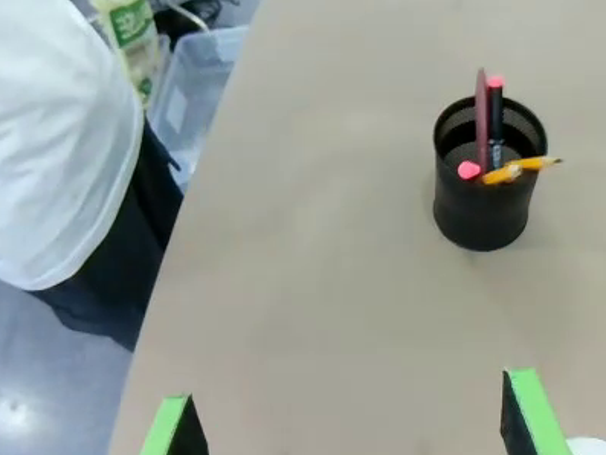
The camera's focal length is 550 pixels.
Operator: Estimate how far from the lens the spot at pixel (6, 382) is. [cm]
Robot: 156.9 cm
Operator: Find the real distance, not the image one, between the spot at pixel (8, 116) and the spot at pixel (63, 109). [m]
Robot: 0.064 m
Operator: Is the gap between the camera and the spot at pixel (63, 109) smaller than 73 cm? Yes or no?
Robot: Yes
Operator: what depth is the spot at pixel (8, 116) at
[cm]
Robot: 46.5 cm
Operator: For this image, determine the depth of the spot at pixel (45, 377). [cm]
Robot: 154.7 cm
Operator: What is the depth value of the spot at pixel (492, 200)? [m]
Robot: 0.373 m
